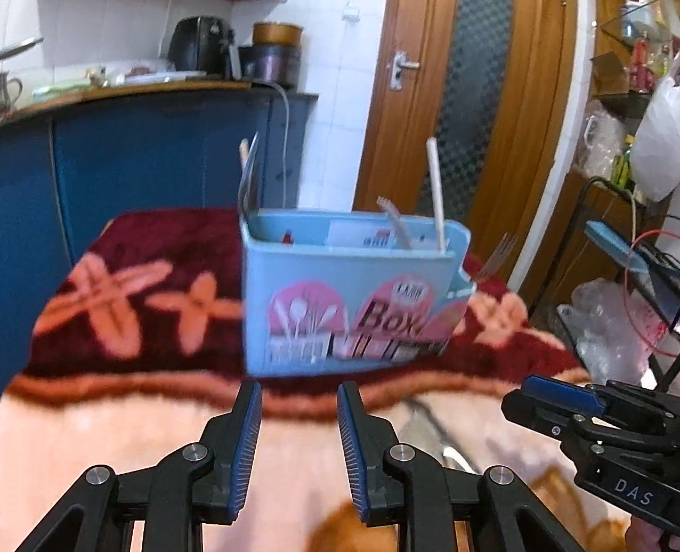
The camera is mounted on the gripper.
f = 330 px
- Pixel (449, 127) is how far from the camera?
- The camera is 50.2in from pixel (449, 127).
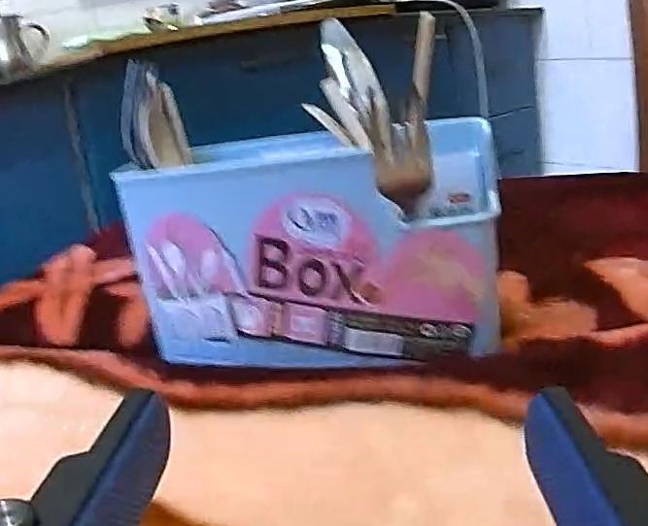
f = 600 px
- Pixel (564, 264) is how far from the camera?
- The camera is 14.2in from pixel (564, 264).
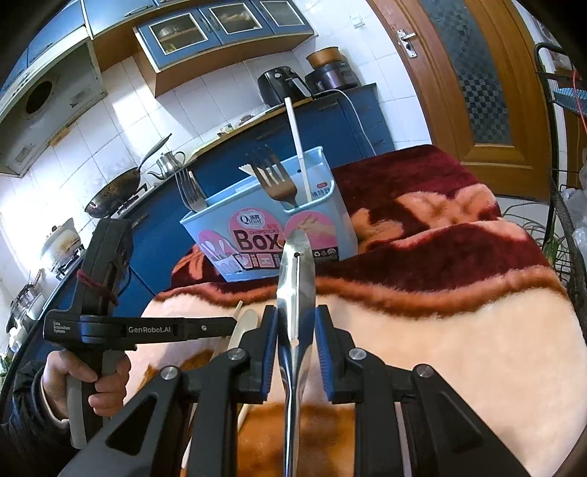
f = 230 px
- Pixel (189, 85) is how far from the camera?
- The camera is 37.9in from pixel (189, 85).
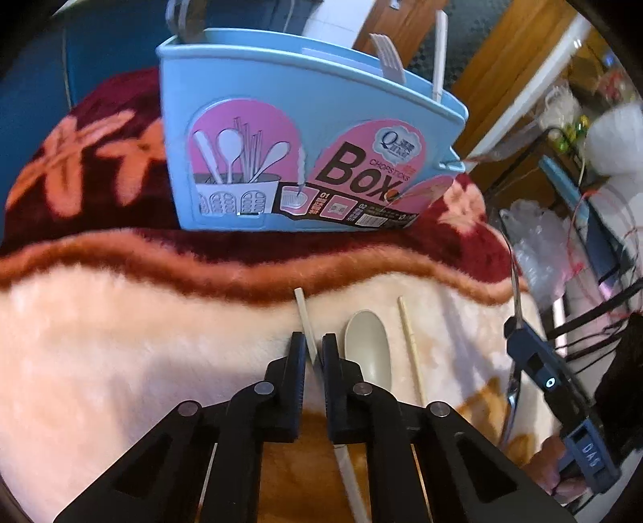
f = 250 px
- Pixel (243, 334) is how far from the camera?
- The camera is 4.6in from pixel (243, 334).
